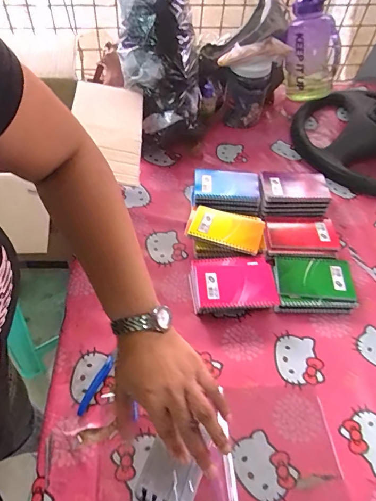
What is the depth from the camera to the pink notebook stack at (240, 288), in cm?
65.4
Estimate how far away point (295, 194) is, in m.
0.744
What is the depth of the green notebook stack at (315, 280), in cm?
66.6
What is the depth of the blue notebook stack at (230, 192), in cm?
78.6
